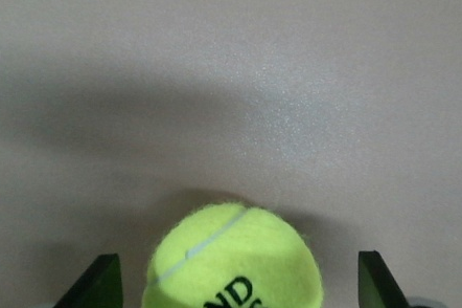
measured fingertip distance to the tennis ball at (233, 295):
37 millimeters
